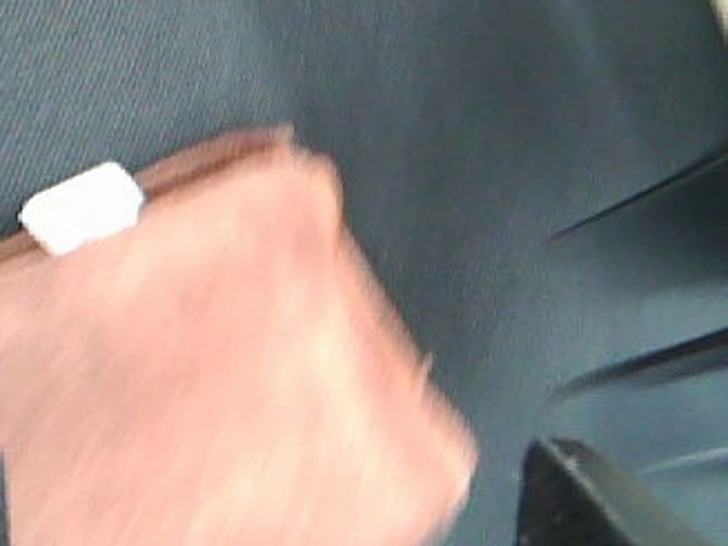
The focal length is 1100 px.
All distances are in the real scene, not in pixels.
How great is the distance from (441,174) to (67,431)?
0.551ft

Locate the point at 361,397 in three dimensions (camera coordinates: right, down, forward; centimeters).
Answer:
(-0.1, 4.1, 36.7)

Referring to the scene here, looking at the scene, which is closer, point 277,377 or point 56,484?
point 56,484

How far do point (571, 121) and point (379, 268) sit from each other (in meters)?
0.117

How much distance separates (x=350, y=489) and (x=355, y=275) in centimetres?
7.1

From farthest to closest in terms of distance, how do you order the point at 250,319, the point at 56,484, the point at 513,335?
the point at 513,335 > the point at 250,319 > the point at 56,484

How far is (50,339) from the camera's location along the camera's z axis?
1.016ft

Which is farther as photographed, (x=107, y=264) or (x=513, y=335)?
(x=513, y=335)

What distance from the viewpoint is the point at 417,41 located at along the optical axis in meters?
0.408

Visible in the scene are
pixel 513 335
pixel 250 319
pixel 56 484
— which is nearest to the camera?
pixel 56 484

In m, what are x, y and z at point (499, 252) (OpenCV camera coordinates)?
(0.050, -0.008, 0.413)

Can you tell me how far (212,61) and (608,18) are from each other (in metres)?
0.193

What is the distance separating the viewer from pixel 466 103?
417 mm

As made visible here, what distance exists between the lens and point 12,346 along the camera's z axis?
30.3 centimetres

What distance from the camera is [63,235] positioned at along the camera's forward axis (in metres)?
0.317

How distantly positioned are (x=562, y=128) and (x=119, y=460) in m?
0.225

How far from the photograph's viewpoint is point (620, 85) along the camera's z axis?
0.467m

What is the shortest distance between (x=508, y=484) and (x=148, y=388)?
14.0cm

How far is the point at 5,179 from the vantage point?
310 mm

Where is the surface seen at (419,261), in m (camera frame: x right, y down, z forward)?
(0.019, -0.004, 0.391)

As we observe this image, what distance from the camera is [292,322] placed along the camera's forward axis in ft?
1.172

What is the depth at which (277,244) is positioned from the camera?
0.359m
